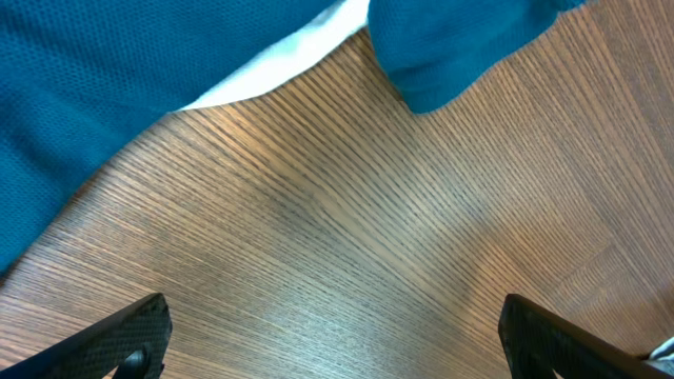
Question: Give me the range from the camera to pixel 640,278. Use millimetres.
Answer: 227

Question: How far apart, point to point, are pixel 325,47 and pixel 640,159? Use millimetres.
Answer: 179

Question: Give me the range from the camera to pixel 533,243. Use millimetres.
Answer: 186

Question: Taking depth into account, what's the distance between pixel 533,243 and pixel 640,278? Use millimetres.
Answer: 108

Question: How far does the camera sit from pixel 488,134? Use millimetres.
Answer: 148

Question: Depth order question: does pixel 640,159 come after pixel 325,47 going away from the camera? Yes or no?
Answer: Yes.

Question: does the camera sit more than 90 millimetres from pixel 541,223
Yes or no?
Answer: Yes.

